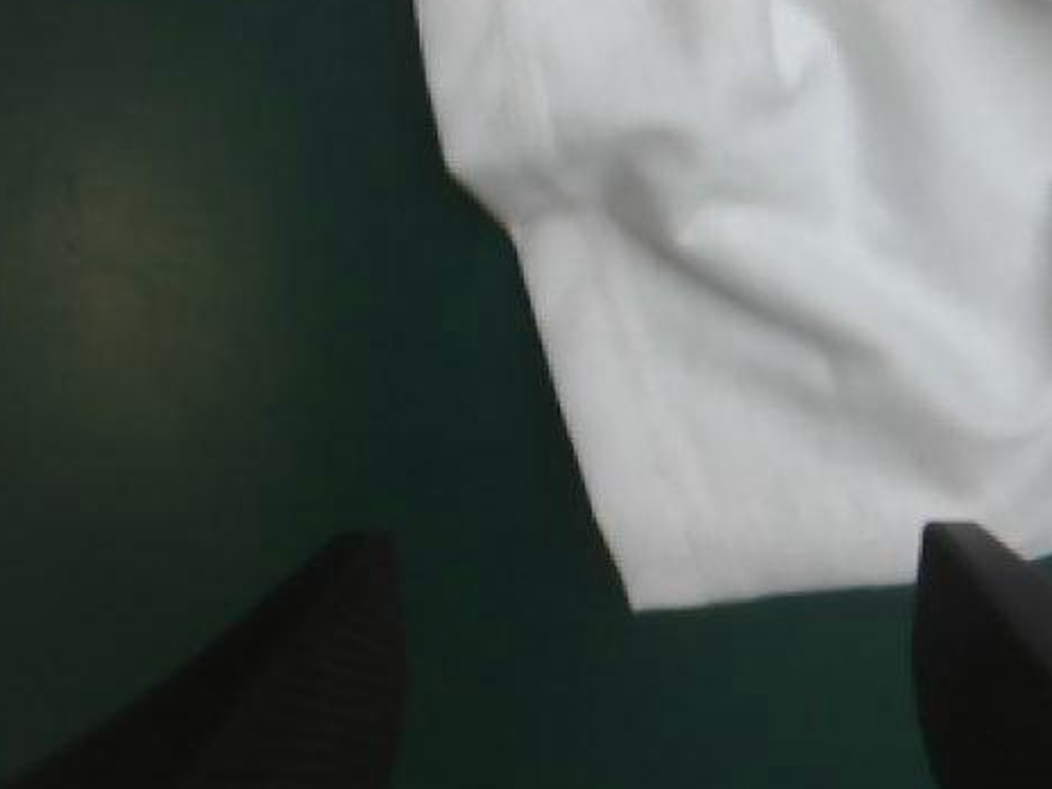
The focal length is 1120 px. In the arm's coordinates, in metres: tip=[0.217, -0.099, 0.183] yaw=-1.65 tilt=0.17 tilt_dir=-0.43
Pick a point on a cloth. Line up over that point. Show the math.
Cloth: pixel (928, 164)
Spot straight below the gripper: (625, 364)
Offset right in the image ≈ 0.060 m
Offset up in the image ≈ 0.037 m
Image right, in the arm's axes = (cos(yaw), sin(yaw)) = (cos(-1.65), sin(-1.65)) = (-0.079, -0.997)
Image up, in the arm's axes = (-sin(yaw), cos(yaw)) = (0.997, -0.079)
Move = offset right · image right + offset up · image up = 0.060 · (-0.079, -0.997) + 0.037 · (0.997, -0.079) = (0.032, -0.063) m
New position = tip + move = (0.217, -0.099) + (0.032, -0.063) = (0.249, -0.162) m
Length of the move = √(0.032² + (-0.063)²) = 0.071 m
Lined up already (within 0.02 m)? 0.071 ≥ 0.02, so no
